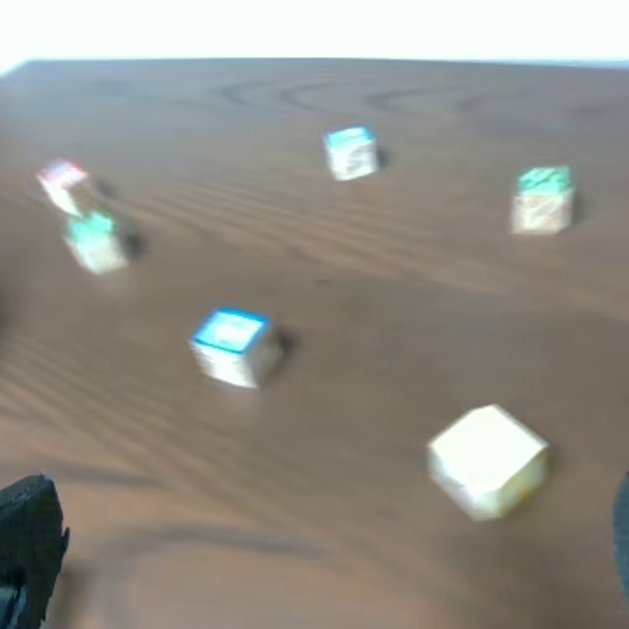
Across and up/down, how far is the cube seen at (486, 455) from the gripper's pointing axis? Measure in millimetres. right by 65 mm and down by 81 mm
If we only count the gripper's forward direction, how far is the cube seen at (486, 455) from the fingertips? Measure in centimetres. 11.9 cm
